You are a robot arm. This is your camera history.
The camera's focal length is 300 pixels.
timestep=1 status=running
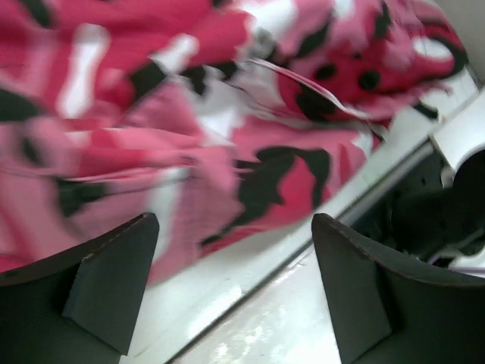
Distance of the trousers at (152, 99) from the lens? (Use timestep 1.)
7.5 inches.
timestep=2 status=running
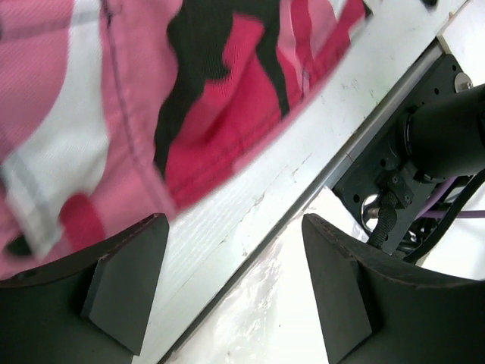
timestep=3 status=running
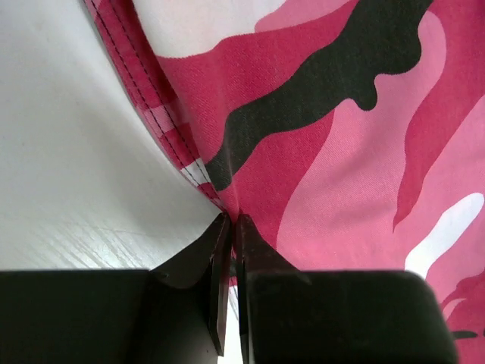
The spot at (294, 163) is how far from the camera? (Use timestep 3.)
5.7 inches.
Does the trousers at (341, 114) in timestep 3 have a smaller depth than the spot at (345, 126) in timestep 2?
Yes.
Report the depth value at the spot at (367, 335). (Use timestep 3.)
1.1 inches.
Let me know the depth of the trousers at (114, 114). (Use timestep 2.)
6.2 inches.
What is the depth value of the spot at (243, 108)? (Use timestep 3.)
5.2 inches.
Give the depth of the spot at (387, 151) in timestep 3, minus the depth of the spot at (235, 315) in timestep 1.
-2.8 inches.
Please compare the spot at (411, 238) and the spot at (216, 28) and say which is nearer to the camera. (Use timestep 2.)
The spot at (216, 28).
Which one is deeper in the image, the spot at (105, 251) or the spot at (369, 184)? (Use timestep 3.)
The spot at (369, 184).
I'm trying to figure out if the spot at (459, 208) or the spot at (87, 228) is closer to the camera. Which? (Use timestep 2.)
The spot at (87, 228).
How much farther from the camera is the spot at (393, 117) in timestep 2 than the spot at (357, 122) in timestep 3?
3.6 inches.
